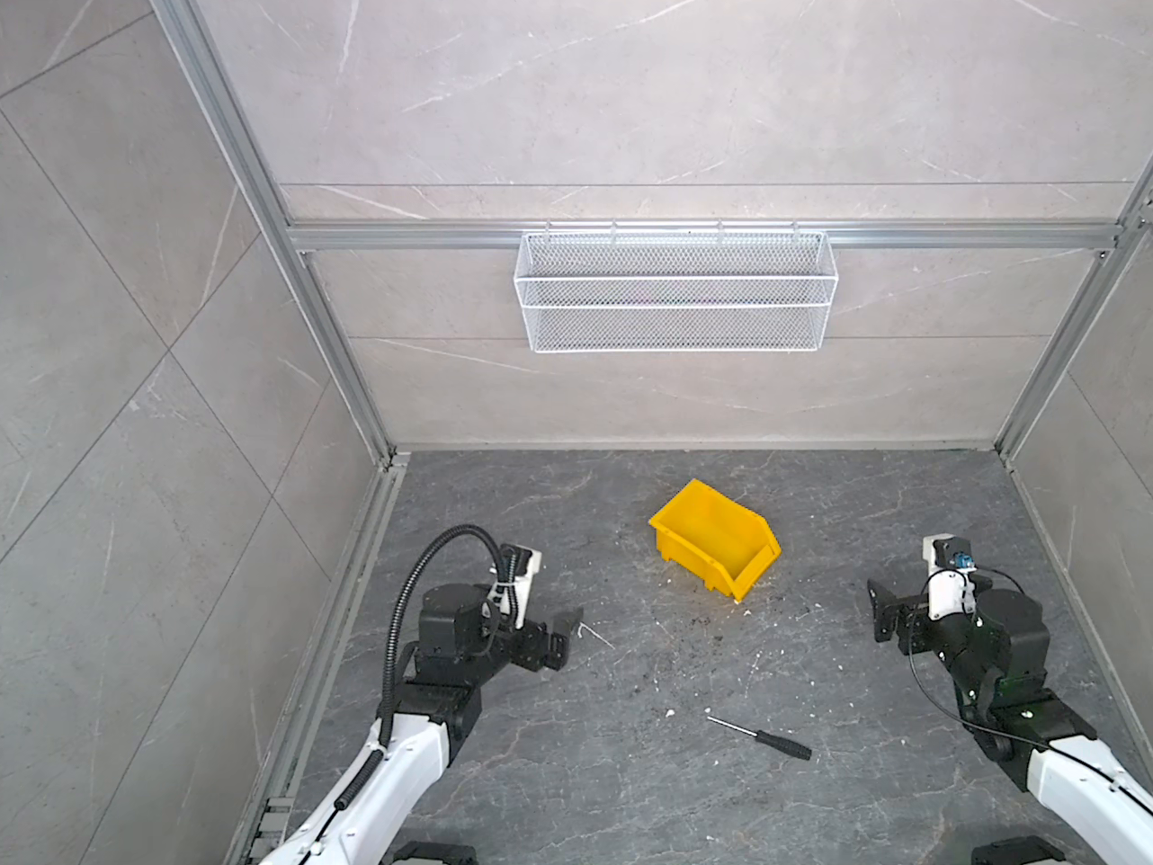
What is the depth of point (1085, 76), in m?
0.81
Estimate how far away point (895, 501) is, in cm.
116.2
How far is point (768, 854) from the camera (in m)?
0.80
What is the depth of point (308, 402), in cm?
105.0
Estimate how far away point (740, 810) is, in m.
0.83
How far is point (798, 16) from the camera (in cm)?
75.0
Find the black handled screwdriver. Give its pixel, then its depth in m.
(773, 741), 0.869 m
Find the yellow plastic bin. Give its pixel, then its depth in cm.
(703, 530), 109.3 cm
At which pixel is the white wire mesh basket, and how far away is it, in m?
(558, 275), 0.942 m
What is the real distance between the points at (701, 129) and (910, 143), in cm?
27.7
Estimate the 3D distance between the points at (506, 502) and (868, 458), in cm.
66.8
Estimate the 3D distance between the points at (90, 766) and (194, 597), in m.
0.20
